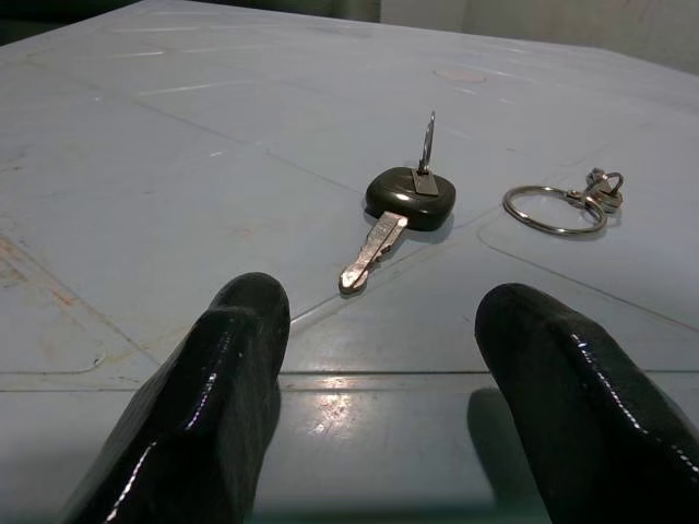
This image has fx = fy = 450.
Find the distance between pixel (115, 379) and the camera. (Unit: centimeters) It's about 11.0 cm away.
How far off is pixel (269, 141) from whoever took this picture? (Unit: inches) I'd estimate 9.9 in.
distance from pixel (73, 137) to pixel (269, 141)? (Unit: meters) The distance is about 0.102 m.
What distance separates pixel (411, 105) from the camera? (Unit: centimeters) Maybe 34.7 cm.
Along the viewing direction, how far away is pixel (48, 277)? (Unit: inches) The camera is 5.5 in from pixel (48, 277).
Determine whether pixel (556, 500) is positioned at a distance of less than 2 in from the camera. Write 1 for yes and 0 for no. 0
